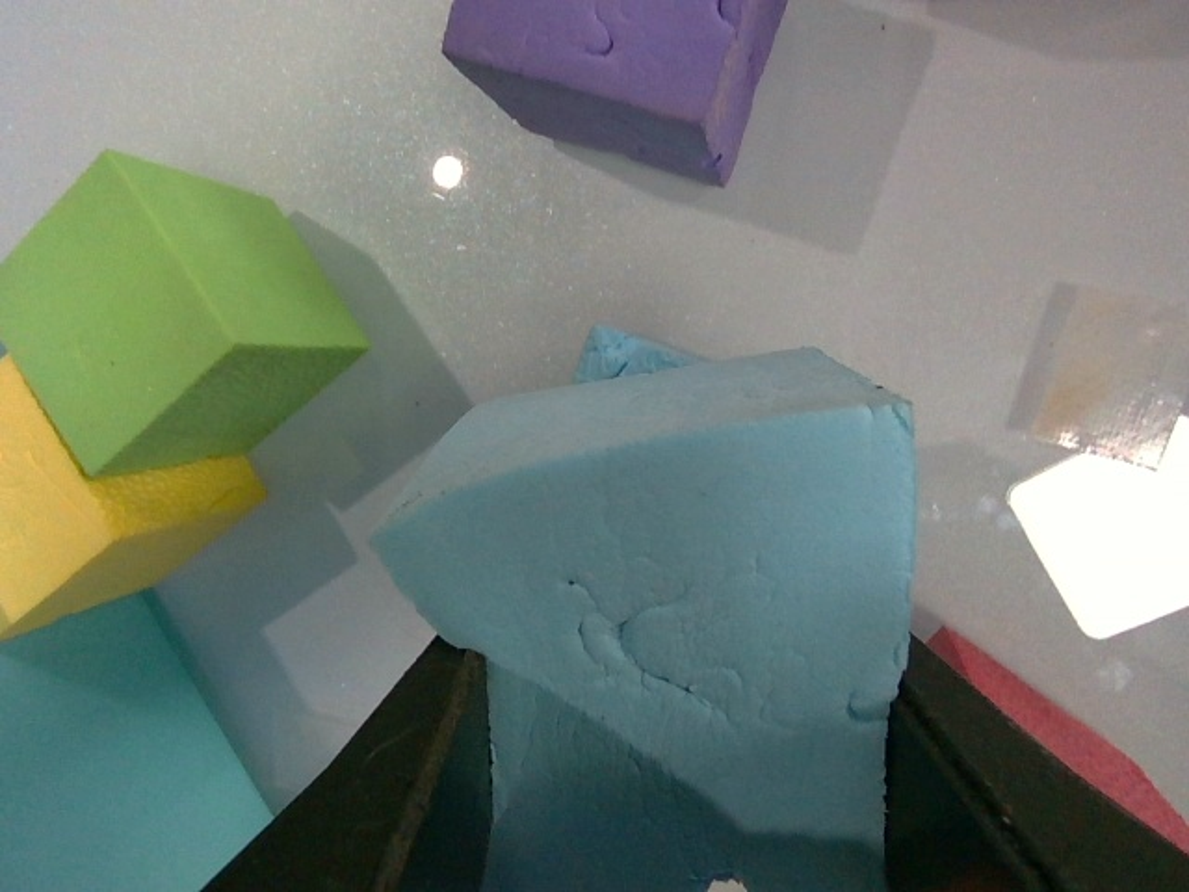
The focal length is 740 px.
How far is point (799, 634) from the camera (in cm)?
7.8
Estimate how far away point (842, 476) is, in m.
0.075
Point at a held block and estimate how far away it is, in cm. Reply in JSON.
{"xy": [688, 578], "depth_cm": 7.9}
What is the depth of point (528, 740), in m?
0.085
